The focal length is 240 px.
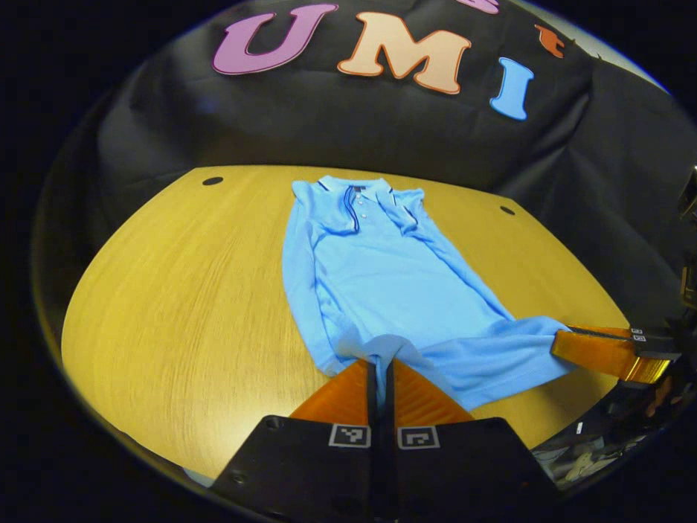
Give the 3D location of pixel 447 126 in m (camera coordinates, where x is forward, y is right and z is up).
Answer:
(0.515, 0.254, 0.428)

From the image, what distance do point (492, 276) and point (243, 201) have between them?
1.529 ft

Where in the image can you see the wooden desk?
(170, 292)

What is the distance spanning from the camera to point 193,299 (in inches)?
8.99

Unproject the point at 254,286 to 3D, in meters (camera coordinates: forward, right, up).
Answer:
(0.256, -0.109, -0.032)

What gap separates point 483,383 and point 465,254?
251mm

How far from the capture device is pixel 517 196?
71.3 centimetres

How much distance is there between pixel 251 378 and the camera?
0.173 metres

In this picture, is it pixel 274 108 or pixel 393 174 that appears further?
pixel 393 174

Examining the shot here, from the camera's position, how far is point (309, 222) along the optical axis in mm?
358

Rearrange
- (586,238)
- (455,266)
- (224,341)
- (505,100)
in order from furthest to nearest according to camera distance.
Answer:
(586,238) → (505,100) → (455,266) → (224,341)

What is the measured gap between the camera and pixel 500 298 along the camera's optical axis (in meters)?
0.280

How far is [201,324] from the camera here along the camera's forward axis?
20.6 cm

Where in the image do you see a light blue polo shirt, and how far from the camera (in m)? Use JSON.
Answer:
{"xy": [386, 284], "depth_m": 0.282}

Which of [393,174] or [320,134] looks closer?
[320,134]

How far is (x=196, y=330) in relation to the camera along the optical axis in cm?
19.9

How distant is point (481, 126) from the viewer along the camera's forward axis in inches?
19.94

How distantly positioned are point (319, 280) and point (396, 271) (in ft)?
0.327

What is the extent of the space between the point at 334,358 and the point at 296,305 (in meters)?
0.078

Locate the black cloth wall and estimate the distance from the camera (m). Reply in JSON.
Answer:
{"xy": [356, 135], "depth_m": 0.541}
